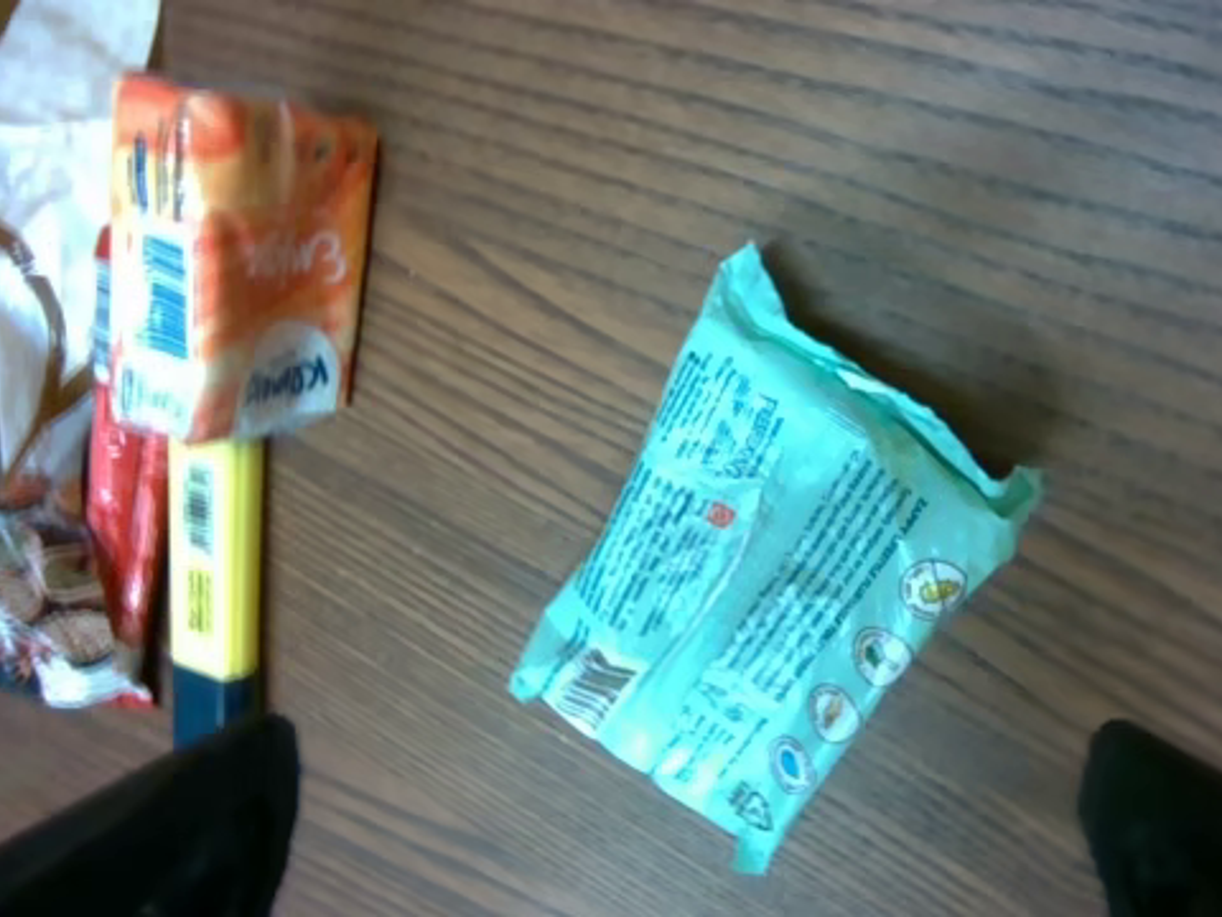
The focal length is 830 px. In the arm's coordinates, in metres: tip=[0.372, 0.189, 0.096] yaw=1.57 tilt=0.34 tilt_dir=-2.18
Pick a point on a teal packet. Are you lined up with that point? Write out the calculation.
Teal packet: pixel (765, 625)
Where the gripper would land: (802, 545)
Offset right in the picture ~ -0.008 m
Offset up in the picture ~ -0.019 m
Picture right, in the arm's axes = (cos(yaw), sin(yaw)) = (cos(1.57), sin(1.57)) = (0.001, 1.000)
Picture up, in the arm's axes = (-sin(yaw), cos(yaw)) = (-1.000, 0.001)
Move = offset right * picture right + offset up * picture up = -0.008 * (0.001, 1.000) + (-0.019) * (-1.000, 0.001) = (0.019, -0.008) m
New position = tip + move = (0.372, 0.189) + (0.019, -0.008) = (0.391, 0.181) m
Distance to move = sqrt(0.019**2 + (-0.008)**2) = 0.021 m
Lined up (within 0.02 m)? 0.021 >= 0.02, so no
